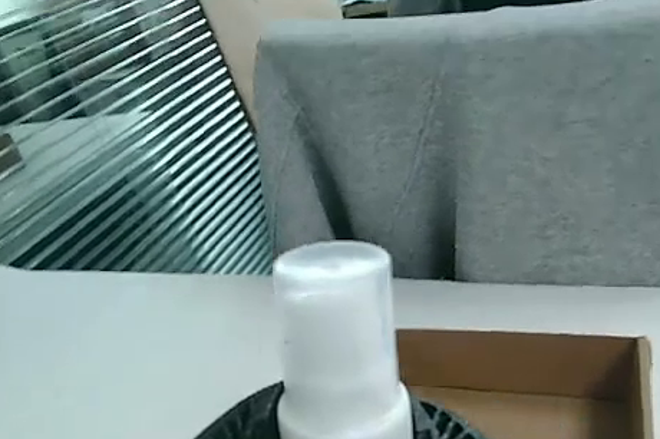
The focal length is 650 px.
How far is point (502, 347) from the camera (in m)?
0.388
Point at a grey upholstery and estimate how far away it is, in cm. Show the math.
Location: (540, 145)
Endpoints: (533, 7), (533, 283)
Span in the image = 283 − 7 = 276 px
Physical span ≈ 19.4 cm
Depth = focal length × physical span / span in the image = 650 × 19.4 / 276 = 45.7 cm
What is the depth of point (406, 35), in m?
0.454
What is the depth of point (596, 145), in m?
0.446
